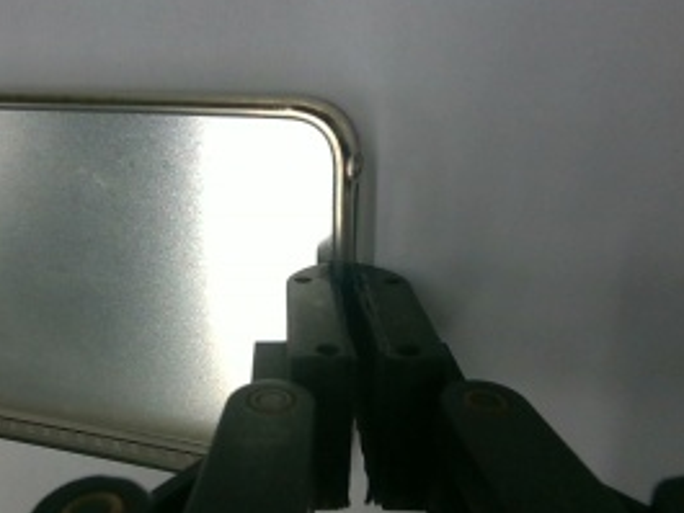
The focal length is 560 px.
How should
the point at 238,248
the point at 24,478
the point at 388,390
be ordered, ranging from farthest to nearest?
the point at 24,478 > the point at 238,248 > the point at 388,390

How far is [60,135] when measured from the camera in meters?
0.106

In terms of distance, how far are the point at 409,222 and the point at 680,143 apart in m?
0.042

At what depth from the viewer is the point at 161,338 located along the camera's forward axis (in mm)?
114

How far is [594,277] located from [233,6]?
0.076m

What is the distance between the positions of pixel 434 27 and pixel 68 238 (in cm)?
8.3

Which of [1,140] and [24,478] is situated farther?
[24,478]

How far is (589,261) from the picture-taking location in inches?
3.80

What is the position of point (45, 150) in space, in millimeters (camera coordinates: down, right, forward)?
(-21, -60, 108)

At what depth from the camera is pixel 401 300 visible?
0.087 m

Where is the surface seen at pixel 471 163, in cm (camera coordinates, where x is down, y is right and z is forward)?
(-1.5, 2.1, 9.5)

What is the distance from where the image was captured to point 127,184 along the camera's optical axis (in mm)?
107

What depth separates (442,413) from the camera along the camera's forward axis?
0.218 ft

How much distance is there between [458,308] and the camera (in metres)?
0.104

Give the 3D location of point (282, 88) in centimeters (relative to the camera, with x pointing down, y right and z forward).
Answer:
(-2.8, -1.0, 9.5)

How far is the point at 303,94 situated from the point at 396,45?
0.017m

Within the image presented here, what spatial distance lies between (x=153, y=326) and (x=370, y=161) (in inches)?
2.29

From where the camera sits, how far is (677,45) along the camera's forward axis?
8.5 centimetres

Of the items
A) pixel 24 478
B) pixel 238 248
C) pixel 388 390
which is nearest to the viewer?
pixel 388 390

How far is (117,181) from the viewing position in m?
0.107

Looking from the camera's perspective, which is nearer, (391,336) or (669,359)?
(391,336)

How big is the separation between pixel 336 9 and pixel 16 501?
0.494ft

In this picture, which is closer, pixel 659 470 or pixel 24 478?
pixel 659 470
